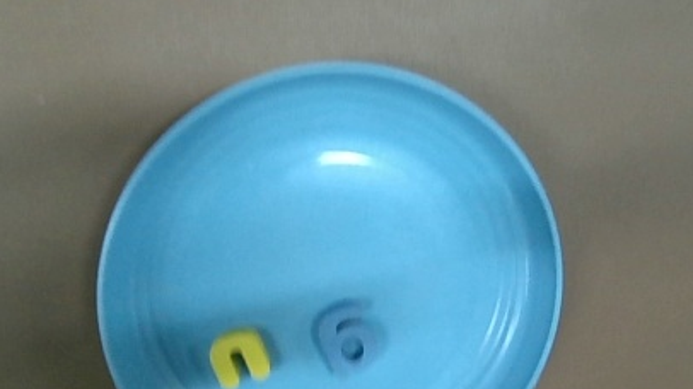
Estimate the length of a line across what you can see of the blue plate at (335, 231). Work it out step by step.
Actual size ≈ 19.6 cm
Edges: (98, 288), (560, 288)
Size in the image = 560 − 98 = 462 px
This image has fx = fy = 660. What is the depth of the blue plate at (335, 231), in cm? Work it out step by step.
Distance from the camera = focal length × actual size / size in the image = 660 × 19.6 / 462 = 28.0 cm
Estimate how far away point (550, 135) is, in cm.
30.9
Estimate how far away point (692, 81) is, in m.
0.317
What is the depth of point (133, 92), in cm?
27.5
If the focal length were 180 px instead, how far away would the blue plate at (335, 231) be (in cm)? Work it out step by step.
Distance from the camera = focal length × actual size / size in the image = 180 × 19.6 / 462 = 7.6 cm
